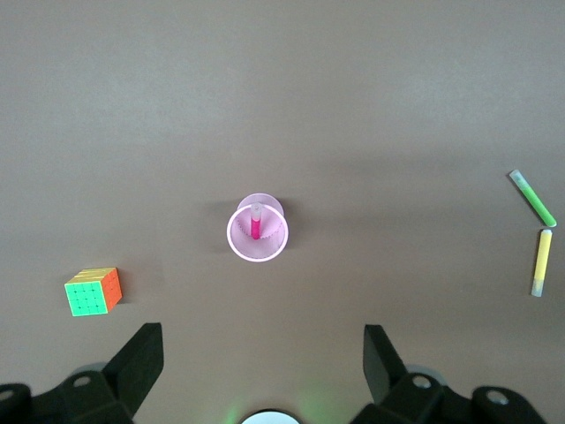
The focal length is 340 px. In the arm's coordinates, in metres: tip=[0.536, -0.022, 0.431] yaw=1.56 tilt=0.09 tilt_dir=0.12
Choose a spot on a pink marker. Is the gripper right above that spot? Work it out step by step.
Pink marker: at (256, 208)
Going straight down, the gripper lands at: (275, 216)
Error right in the picture ≈ -0.027 m
Error up in the picture ≈ 0.014 m
Picture right, in the arm's axes = (cos(yaw), sin(yaw)) = (cos(1.56), sin(1.56)) = (0.011, 1.000)
Picture up, in the arm's axes = (-sin(yaw), cos(yaw)) = (-1.000, 0.011)
Move = error right × picture right + error up × picture up = -0.027 × (0.011, 1.000) + 0.014 × (-1.000, 0.011) = (-0.014, -0.027) m
New position = tip + move = (0.536, -0.022) + (-0.014, -0.027) = (0.522, -0.049) m
Length of the move = √((-0.014)² + (-0.027)²) = 0.030 m
Lined up (within 0.02 m)? 0.030 ≥ 0.02, so no
